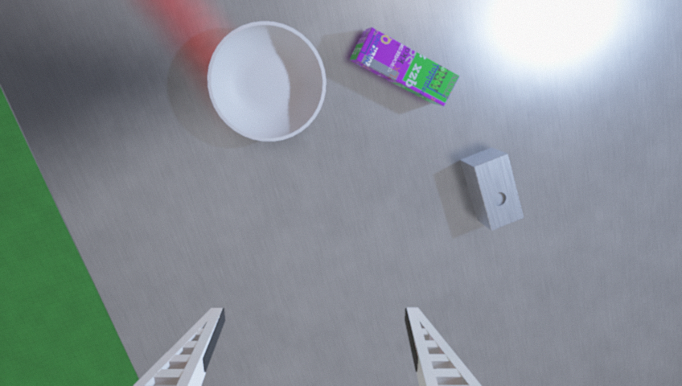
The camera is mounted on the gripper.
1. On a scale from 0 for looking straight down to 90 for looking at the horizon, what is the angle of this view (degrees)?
~18°.
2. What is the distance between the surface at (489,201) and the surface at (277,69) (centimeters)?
~25.2 centimetres.
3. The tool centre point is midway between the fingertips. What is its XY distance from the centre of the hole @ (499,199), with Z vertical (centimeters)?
~22.2 centimetres.
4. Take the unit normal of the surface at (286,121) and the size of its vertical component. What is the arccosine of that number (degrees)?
~43°.
